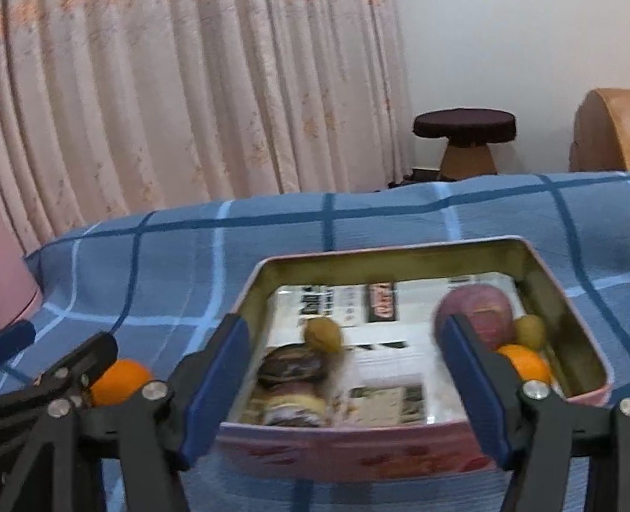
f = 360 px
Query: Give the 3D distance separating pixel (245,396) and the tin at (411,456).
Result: My estimate is 11.2 cm.
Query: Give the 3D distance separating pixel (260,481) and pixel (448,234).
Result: My estimate is 22.5 cm.
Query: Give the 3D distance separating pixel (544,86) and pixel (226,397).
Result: My estimate is 246.9 cm.
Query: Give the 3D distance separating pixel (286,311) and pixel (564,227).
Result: My estimate is 24.1 cm.
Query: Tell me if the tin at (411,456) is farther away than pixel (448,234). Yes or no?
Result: No.
